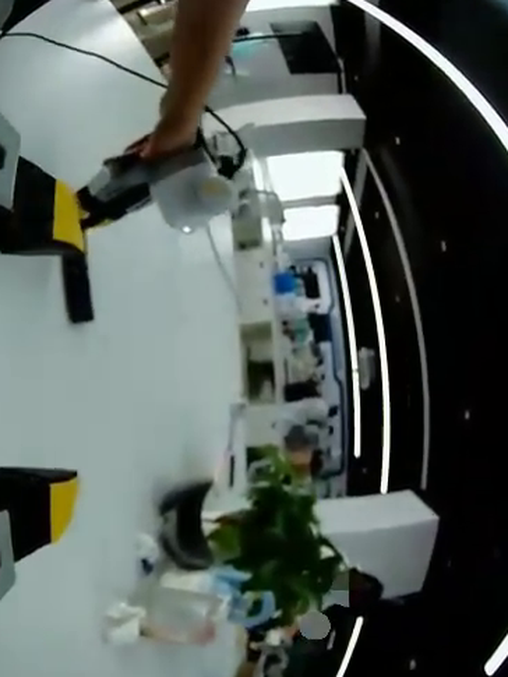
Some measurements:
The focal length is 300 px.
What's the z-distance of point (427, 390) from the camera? roughly 11 feet
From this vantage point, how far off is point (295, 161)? roughly 16 feet
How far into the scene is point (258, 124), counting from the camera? roughly 12 feet
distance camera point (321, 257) roughly 19 feet
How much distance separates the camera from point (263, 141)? roughly 13 feet
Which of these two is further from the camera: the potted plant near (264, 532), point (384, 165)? point (384, 165)
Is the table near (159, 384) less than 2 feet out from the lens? yes
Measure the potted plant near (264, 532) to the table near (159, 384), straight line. roughly 1 foot
